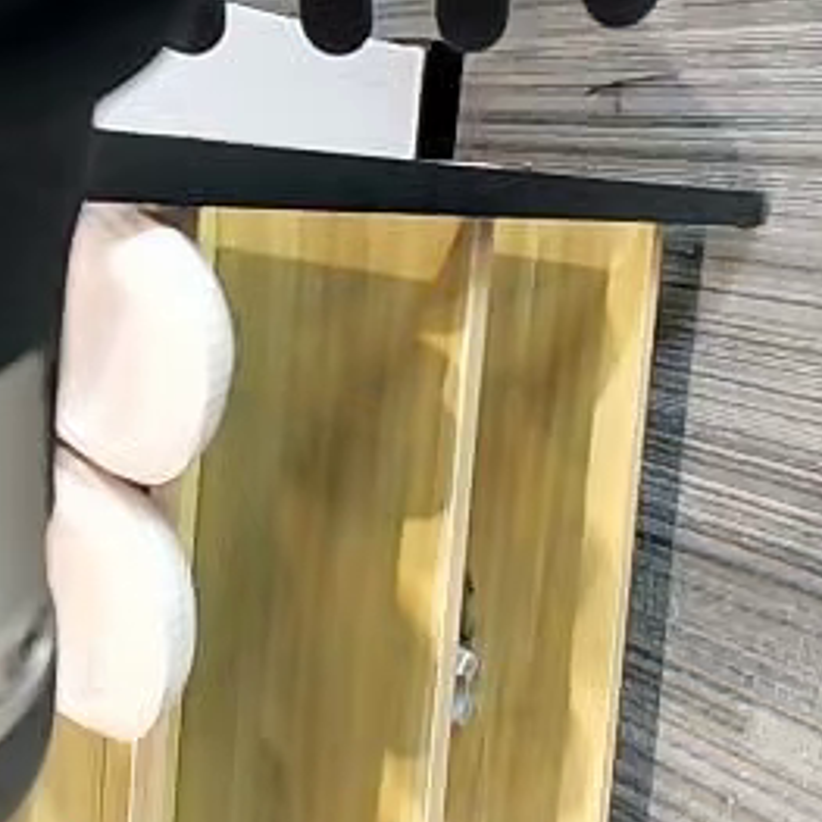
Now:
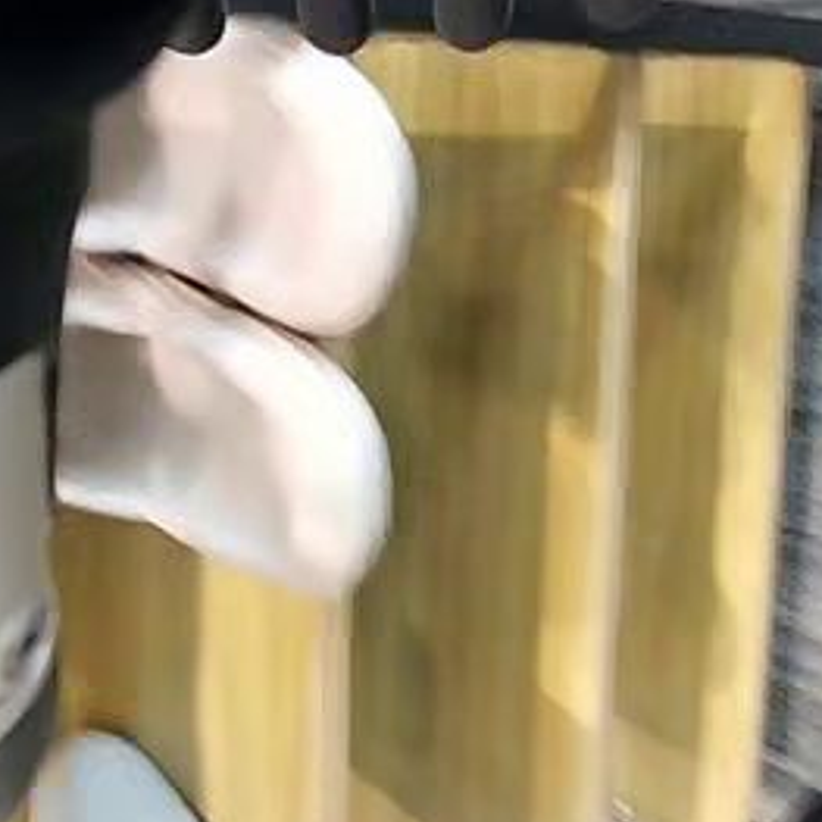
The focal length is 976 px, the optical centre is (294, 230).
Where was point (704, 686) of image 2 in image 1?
[553, 806]
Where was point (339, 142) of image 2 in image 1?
[171, 308]
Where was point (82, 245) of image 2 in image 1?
out of view
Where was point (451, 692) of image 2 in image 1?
[298, 808]
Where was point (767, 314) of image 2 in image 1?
[619, 448]
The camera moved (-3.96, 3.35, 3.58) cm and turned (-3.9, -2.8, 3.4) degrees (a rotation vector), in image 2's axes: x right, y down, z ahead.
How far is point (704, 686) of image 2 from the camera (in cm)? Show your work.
Match in image 1: (553, 806)
Lens distortion: small
Corrected for the turn = (553, 806) rotated by (3.9, 2.8, -3.4) degrees = (626, 710)
Parallax in x = 626 - 704 = -78 px
Pixels from centre = 626 - 294 = 332 px
Depth = (focal length * move right - pixels from centre * move ahead) / parallax = (976 * (-3.96) - 332 * 3.58) / (-78) = (-3864.96 - 1188.56) / (-78) = -5053.52 / (-78) = 64.8 cm
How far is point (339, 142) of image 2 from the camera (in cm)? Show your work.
Match in image 1: (171, 308)
Lens distortion: small
Corrected for the turn = (171, 308) rotated by (3.9, 2.8, -3.4) degrees = (222, 247)
Parallax in x = 222 - 339 = -117 px
Pixels from centre = 222 - 294 = -72 px
Depth = (focal length * move right - pixels from centre * move ahead) / parallax = (976 * (-3.96) - (-72) * 3.58) / (-117) = (-3864.96 - (-257.76)) / (-117) = -3607.2 / (-117) = 30.8 cm
